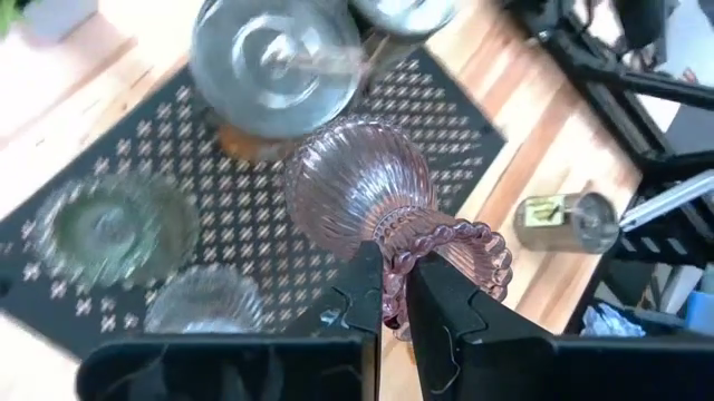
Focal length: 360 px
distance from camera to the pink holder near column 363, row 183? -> 13.5 centimeters
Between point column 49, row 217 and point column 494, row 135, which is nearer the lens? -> Point column 49, row 217
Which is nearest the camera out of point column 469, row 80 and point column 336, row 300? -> Point column 336, row 300
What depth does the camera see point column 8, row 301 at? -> 19.2 centimeters
